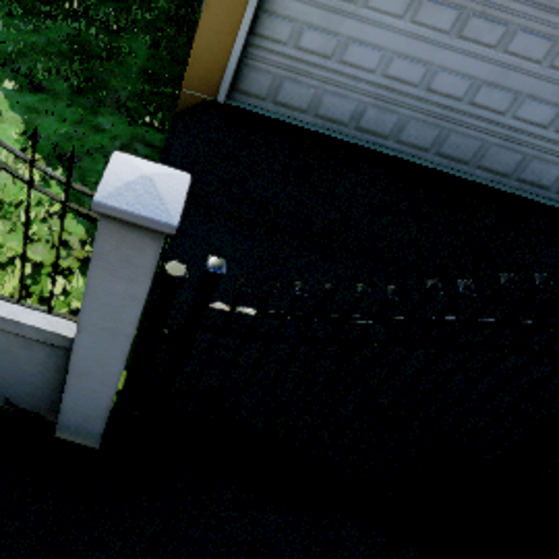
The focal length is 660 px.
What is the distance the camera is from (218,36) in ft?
23.6

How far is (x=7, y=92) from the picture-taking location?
717 cm

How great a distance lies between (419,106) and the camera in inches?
308

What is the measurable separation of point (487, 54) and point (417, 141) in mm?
1159

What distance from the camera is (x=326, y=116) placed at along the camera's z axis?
26.1 ft

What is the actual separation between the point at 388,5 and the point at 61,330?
4.89 meters

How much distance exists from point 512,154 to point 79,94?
502 centimetres

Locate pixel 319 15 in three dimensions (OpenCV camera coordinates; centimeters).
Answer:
(34, -271, 715)

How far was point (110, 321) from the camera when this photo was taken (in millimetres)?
3825

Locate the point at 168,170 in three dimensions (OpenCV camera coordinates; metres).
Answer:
(-0.60, -0.56, 3.43)

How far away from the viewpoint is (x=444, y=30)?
7233 mm

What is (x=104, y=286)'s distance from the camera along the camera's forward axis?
3.62 metres

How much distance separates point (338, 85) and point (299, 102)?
466mm

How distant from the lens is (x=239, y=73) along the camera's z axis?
300 inches

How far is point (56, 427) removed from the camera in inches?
186

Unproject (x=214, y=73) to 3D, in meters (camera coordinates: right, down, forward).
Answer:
(-0.79, -2.29, 7.50)
